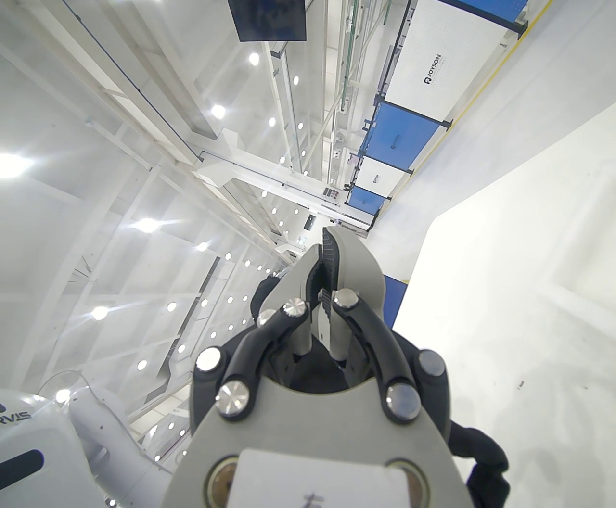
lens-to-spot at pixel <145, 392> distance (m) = 4.26
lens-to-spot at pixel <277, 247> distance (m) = 5.81
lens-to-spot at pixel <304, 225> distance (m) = 5.43
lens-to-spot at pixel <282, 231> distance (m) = 5.56
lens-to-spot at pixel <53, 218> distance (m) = 2.21
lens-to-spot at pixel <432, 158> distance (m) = 3.27
